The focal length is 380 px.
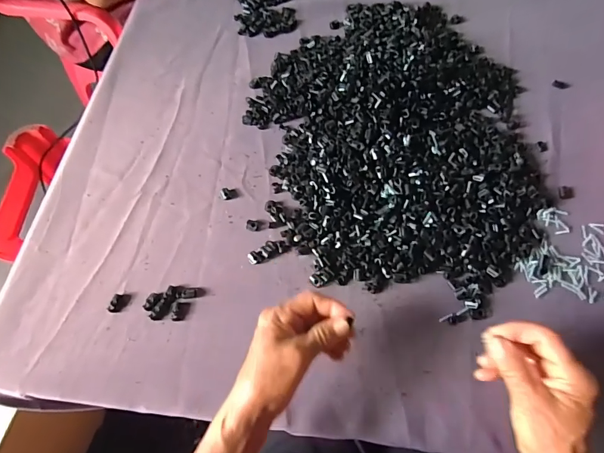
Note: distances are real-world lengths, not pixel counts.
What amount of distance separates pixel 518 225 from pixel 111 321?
1.584 feet

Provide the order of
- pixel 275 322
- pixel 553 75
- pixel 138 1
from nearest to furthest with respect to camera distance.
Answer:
pixel 275 322
pixel 553 75
pixel 138 1

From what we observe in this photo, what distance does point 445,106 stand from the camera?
1.726 feet

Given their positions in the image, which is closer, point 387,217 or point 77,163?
point 387,217

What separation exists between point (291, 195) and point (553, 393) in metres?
0.329

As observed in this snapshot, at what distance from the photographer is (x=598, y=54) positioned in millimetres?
573

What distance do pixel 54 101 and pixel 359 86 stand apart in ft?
6.417

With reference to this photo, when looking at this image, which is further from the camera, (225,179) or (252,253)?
(225,179)

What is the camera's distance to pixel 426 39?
0.554 meters

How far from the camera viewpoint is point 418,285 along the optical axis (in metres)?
0.432

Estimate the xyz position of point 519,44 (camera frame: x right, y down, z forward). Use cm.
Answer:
(33.7, -28.3, 59.0)

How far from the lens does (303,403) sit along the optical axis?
387mm

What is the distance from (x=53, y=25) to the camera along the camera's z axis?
77.2 centimetres

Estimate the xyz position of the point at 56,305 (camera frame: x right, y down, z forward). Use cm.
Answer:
(-28.3, 9.1, 43.7)

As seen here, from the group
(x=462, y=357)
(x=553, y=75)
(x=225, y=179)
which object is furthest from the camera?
(x=553, y=75)

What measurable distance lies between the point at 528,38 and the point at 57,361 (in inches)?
30.72

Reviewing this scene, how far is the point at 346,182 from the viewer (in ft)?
1.526

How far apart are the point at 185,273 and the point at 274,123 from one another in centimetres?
24.0

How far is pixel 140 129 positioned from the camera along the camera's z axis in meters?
0.535

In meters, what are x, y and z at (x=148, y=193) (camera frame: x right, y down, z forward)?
(-0.200, -0.043, 0.496)

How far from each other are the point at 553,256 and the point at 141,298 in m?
0.479

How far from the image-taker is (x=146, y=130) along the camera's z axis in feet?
1.752

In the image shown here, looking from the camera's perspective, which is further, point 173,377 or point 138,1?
point 138,1
